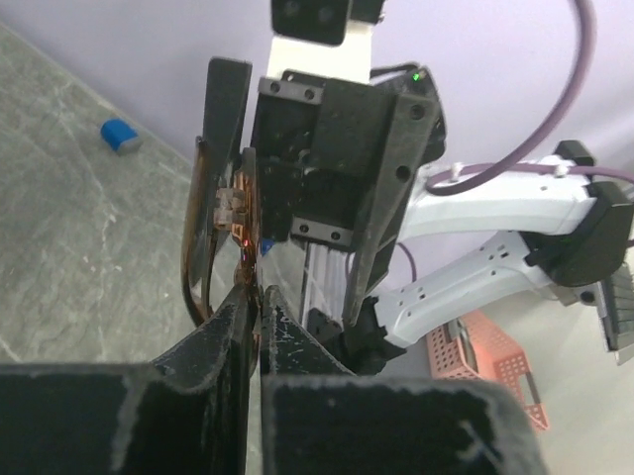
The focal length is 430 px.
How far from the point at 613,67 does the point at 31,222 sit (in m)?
0.793

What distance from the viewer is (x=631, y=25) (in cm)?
60.5

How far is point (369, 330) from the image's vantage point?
0.568 m

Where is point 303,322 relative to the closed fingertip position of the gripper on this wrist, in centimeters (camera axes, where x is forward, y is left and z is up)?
(54.9, 0.3, -11.9)

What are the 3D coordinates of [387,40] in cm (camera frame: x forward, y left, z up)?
(62.4, -10.0, 28.3)

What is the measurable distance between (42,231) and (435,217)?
0.421m

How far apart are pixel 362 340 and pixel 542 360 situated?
2.895 feet

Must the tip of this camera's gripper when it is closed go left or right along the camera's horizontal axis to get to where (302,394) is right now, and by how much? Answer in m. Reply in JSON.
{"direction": "right", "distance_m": 0.019}

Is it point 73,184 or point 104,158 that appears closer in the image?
point 73,184

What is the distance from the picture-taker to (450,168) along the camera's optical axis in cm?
40.0

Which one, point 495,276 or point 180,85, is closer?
point 495,276

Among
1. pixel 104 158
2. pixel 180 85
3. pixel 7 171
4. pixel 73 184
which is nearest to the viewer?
pixel 7 171

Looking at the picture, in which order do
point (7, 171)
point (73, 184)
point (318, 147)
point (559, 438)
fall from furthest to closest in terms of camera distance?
point (559, 438), point (73, 184), point (7, 171), point (318, 147)

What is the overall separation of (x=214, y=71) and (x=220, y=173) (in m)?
0.060

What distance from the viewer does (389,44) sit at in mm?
628

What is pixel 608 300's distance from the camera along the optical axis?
2.163ft

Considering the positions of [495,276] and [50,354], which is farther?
[495,276]

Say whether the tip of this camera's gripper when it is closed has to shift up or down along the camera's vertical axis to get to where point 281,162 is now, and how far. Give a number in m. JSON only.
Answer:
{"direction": "up", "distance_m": 0.062}

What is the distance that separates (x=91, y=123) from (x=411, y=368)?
0.704 meters

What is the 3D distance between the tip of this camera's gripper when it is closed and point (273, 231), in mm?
118

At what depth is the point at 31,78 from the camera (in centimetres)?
56.6

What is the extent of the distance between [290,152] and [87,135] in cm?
46.4

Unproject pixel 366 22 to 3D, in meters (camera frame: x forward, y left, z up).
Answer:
(0.234, -0.026, 0.116)

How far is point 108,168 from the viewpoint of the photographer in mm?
578

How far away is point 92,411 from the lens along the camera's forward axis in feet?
0.100

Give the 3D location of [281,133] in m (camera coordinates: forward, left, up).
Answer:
(0.255, 0.022, 0.062)

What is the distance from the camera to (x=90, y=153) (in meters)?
0.569
